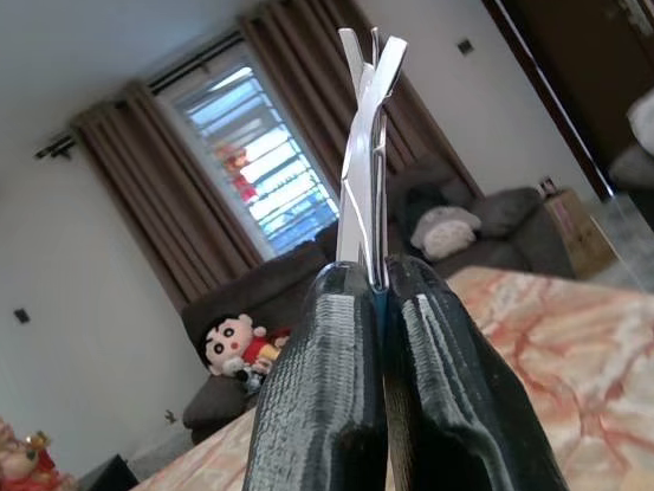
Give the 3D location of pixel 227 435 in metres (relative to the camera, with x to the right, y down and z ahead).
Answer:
(-0.170, 0.326, 0.834)

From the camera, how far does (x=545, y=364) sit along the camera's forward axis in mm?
467

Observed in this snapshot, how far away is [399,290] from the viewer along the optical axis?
8.0 cm

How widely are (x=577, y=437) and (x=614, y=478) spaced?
0.191 ft

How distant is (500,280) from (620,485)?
0.473 metres

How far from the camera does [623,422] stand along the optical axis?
340 mm

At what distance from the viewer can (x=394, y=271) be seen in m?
0.089

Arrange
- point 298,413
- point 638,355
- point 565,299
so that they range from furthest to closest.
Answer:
point 565,299 → point 638,355 → point 298,413

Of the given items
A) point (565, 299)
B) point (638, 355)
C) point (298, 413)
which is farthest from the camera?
point (565, 299)

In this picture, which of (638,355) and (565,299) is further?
(565,299)

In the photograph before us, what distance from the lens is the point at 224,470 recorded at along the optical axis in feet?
2.294

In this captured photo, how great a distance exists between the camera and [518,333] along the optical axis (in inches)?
21.97

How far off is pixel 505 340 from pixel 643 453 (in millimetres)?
262

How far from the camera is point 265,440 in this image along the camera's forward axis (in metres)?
0.059

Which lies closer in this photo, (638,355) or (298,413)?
(298,413)

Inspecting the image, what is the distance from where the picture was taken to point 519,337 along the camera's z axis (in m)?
0.547

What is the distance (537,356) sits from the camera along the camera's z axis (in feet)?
1.604

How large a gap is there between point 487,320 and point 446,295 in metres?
0.608

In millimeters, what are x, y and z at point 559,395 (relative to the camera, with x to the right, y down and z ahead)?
(200, 129, 412)

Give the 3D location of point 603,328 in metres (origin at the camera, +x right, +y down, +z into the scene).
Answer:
(0.268, 0.080, 0.463)

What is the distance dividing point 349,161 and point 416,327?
2.29 inches

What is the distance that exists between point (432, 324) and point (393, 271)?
2.1 centimetres
